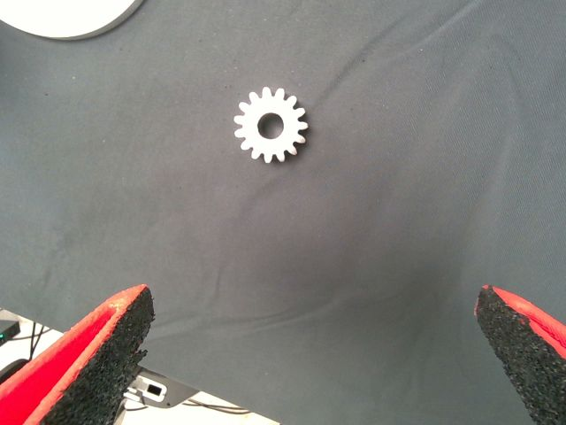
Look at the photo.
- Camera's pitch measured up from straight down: 14 deg
